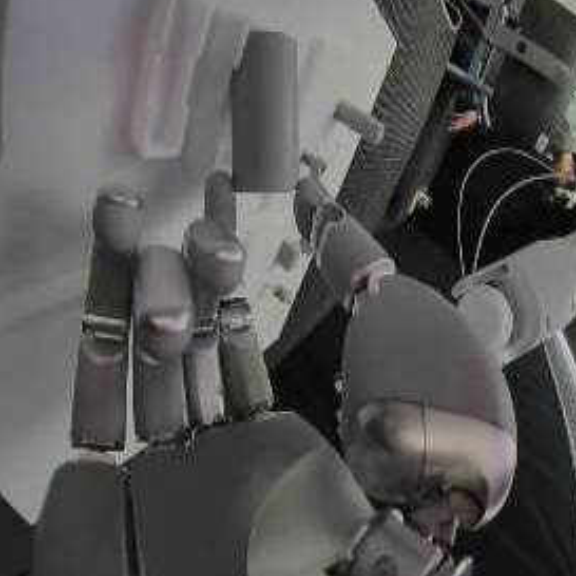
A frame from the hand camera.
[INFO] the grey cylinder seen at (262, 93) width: 2.9 cm
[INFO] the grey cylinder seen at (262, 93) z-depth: 11.4 cm
